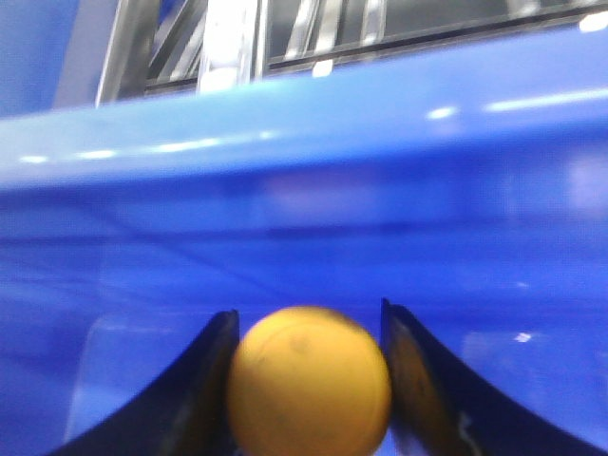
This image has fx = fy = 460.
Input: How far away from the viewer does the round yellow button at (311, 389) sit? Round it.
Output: around 9 centimetres
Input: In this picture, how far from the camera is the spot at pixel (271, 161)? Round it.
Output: around 7 centimetres
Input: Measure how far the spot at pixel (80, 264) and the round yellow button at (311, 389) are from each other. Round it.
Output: around 9 centimetres
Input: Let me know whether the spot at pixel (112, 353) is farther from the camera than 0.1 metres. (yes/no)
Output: yes
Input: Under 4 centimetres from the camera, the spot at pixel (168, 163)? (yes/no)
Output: no
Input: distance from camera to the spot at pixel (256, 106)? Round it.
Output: around 7 centimetres
